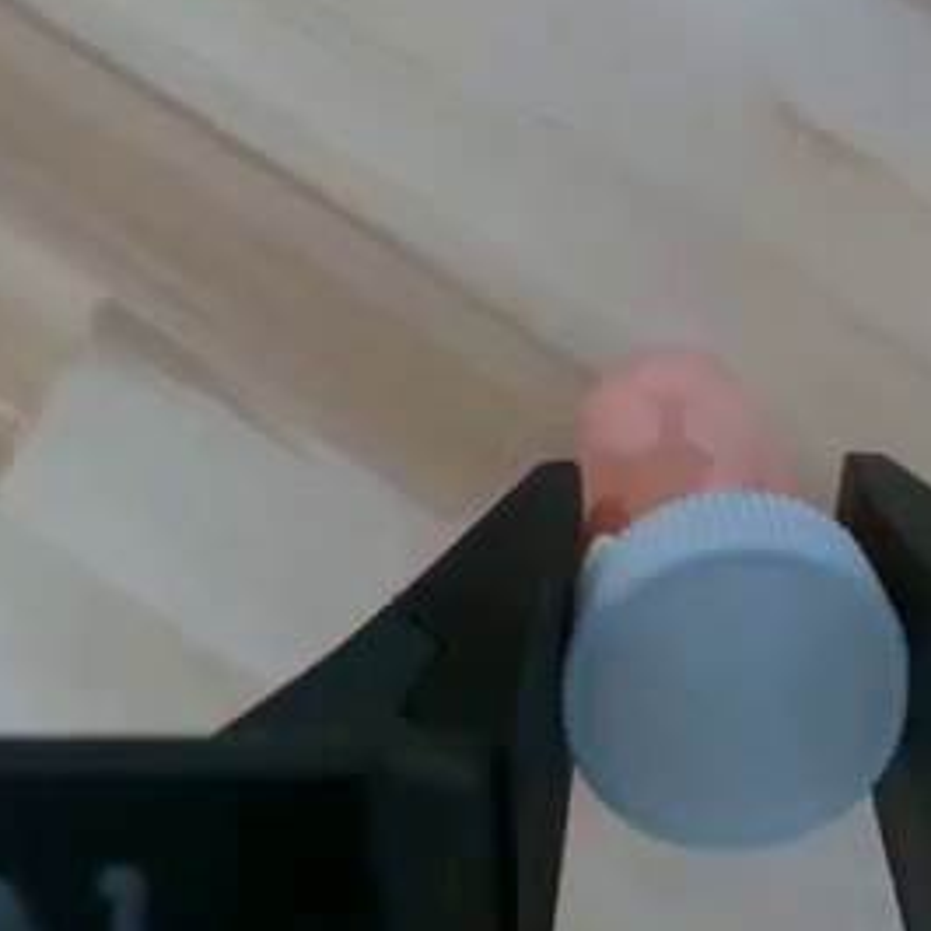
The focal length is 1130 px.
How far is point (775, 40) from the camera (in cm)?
17.6
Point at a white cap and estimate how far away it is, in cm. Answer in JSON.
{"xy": [740, 645], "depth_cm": 8.0}
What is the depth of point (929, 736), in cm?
7.8
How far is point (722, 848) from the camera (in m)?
0.082
